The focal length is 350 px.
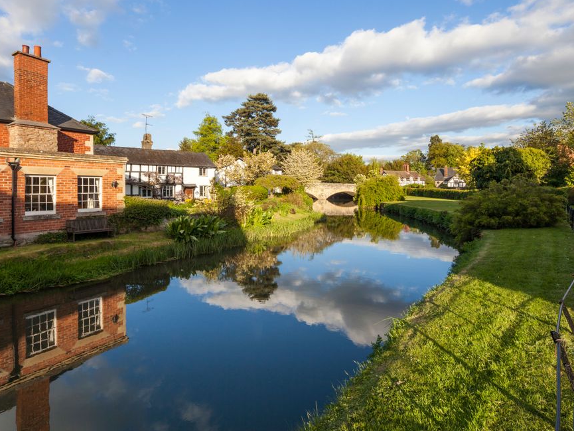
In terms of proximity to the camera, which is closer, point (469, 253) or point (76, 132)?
point (469, 253)

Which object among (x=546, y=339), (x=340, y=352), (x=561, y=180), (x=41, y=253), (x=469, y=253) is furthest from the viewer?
(x=561, y=180)

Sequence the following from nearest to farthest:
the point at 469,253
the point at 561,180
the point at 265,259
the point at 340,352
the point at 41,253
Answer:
the point at 340,352 → the point at 41,253 → the point at 469,253 → the point at 265,259 → the point at 561,180

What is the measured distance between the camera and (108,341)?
316 inches

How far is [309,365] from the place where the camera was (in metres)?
7.18

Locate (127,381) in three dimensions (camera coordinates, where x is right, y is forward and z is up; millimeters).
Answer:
(-2957, 6388, -3073)

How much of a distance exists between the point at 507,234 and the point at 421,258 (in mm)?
3856

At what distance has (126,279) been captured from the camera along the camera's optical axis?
501 inches

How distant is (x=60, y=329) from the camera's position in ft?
27.2

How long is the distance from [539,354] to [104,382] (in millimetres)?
7219

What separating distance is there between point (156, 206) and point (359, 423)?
16537 millimetres

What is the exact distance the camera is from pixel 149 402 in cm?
579

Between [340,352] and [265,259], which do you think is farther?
[265,259]

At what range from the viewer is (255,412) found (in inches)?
222

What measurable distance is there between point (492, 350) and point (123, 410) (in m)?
5.96

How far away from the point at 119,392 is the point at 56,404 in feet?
3.15

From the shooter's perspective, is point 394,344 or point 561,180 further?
point 561,180

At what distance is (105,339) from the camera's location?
26.6ft

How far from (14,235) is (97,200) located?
12.7 feet

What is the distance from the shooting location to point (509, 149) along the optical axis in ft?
111

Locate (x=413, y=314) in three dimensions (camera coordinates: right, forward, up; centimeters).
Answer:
(293, 842, -230)

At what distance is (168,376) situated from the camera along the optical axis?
662 cm

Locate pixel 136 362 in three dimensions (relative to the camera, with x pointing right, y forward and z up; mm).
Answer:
(-3114, 7118, -3037)
